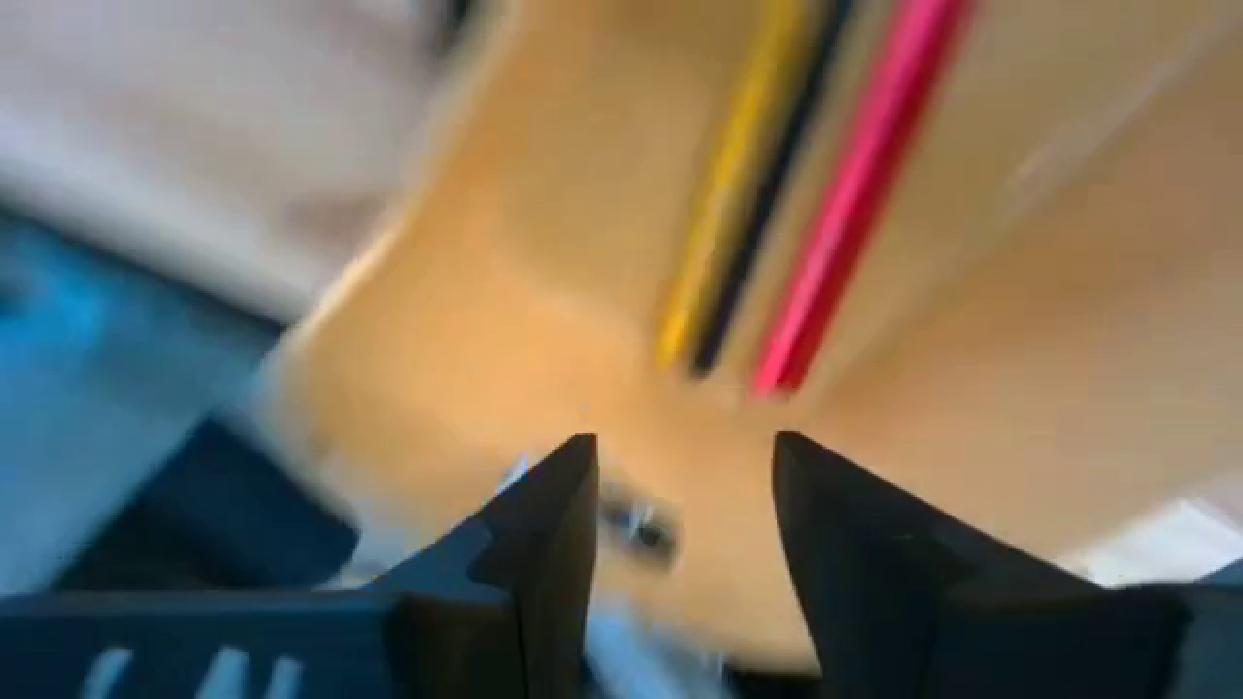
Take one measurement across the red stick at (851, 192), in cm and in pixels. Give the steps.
True size: about 1.4 cm
Edge pixels: (831, 183), (881, 205)
Size in the image = sqrt((881 - 831)^2 + (205 - 183)^2) = 55 px
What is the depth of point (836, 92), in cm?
14.9
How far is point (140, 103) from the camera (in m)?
0.153
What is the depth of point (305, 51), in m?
0.145
